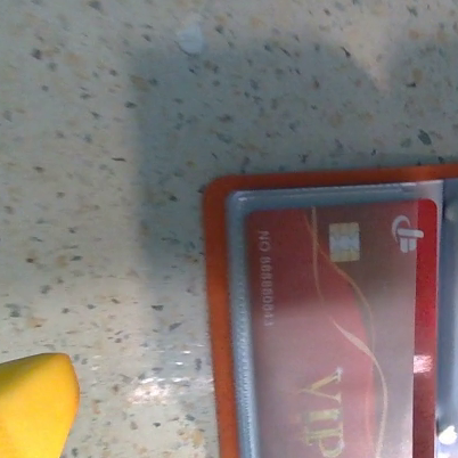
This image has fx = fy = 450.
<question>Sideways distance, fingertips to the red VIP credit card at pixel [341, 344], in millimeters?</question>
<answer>Right by 13mm</answer>
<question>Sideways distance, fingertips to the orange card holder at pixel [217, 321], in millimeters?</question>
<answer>Left by 23mm</answer>
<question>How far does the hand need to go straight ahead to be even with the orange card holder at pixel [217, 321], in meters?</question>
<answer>0.035m</answer>
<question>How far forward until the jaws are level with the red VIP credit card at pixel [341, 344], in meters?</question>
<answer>0.030m</answer>
